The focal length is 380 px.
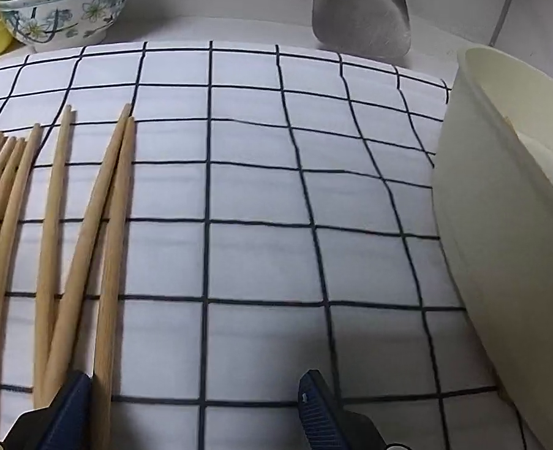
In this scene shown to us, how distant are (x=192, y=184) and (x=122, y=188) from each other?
0.033 m

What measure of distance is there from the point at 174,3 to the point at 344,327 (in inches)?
13.93

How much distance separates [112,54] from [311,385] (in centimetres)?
25.2

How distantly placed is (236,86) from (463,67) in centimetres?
14.4

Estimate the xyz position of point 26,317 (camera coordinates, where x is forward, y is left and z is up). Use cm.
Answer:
(11.5, 9.3, -3.2)

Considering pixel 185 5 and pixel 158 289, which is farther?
pixel 185 5

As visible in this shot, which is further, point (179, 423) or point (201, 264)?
point (201, 264)

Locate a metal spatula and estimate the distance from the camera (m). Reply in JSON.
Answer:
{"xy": [363, 7], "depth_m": 0.288}

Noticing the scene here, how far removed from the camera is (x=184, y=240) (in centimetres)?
15.3

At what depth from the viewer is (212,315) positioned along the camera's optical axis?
0.436 ft

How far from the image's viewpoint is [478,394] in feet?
0.438

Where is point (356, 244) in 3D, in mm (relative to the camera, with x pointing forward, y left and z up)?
(170, -37, -8)

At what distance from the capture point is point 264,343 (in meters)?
0.130

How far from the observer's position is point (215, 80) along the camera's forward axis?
9.36 inches

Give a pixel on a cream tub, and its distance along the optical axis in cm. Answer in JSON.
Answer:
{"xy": [500, 240], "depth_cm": 12.4}

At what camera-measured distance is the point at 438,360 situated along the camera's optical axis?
14.0cm

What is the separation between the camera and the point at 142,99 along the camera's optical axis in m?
0.219

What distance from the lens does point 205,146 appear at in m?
0.196

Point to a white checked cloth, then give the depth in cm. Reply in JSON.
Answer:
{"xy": [255, 253], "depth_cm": 15.5}

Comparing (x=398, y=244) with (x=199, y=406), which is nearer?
(x=199, y=406)
